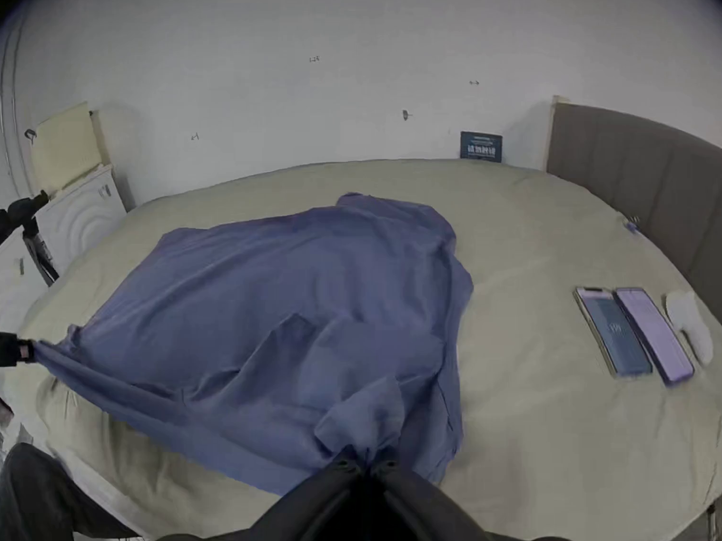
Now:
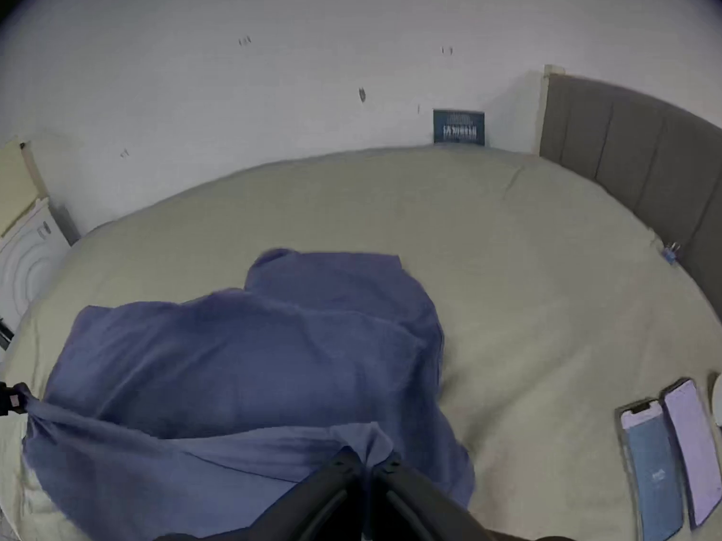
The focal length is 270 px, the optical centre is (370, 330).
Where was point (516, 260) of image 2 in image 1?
[507, 217]
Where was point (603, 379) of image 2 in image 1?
[563, 270]
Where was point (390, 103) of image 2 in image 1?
[427, 124]
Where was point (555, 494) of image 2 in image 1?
[532, 311]
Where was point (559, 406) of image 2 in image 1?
[531, 275]
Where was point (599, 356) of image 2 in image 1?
[561, 261]
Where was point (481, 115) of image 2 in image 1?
[499, 138]
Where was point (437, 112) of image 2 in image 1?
[463, 133]
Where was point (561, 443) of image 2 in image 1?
[533, 290]
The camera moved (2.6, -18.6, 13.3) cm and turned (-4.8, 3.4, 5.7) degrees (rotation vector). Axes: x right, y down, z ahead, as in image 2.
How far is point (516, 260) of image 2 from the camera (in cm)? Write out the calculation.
In image 1: (507, 217)
Lens distortion: too large to triangulate
Depth by eye ≈ 29.9 cm
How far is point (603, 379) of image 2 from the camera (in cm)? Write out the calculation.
In image 1: (563, 270)
Lens distortion: too large to triangulate
Depth by eye ≈ 19.2 cm
